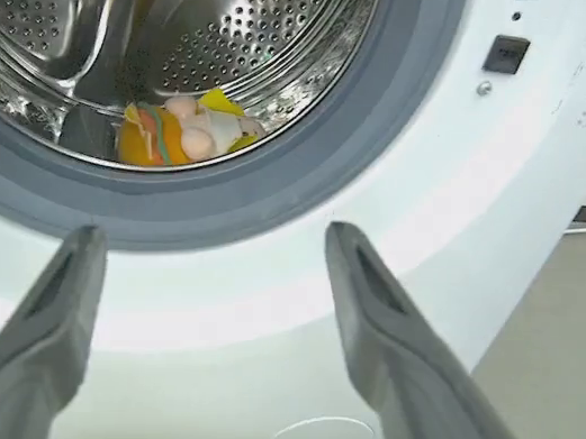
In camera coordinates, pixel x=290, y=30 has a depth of 74.6 cm.
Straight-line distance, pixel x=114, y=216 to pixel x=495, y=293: 30.0 cm.
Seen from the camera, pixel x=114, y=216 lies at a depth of 36.8 cm.
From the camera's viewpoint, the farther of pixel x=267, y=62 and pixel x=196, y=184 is pixel x=267, y=62.
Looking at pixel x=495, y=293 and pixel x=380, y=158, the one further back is pixel x=495, y=293.
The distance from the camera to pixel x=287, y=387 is 47.3 cm.
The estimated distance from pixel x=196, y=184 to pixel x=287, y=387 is 19.5 cm.
